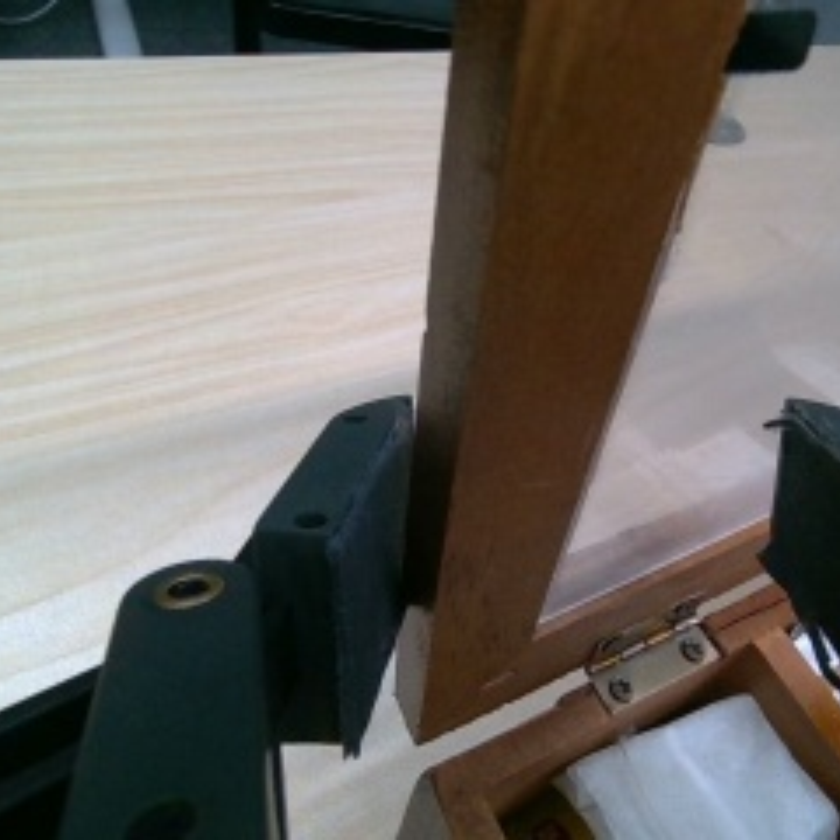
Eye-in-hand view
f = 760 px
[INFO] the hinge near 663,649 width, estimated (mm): 11
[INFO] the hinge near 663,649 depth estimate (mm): 132
